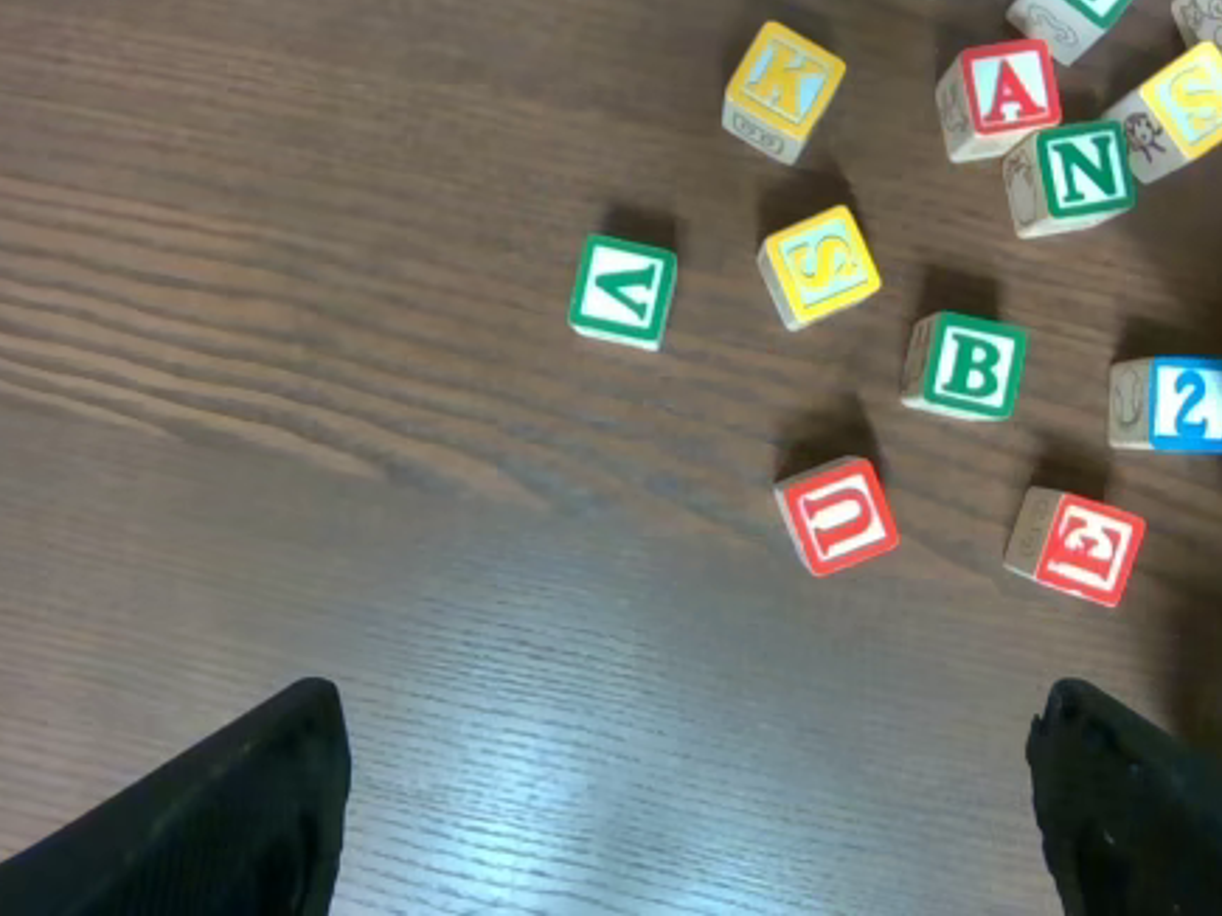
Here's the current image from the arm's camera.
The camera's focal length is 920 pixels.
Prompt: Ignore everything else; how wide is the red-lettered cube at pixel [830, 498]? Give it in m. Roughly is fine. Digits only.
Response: 0.03

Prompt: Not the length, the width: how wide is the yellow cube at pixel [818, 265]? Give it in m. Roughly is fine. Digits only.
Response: 0.03

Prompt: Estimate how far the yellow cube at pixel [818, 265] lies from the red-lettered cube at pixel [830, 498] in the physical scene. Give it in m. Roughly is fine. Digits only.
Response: 0.07

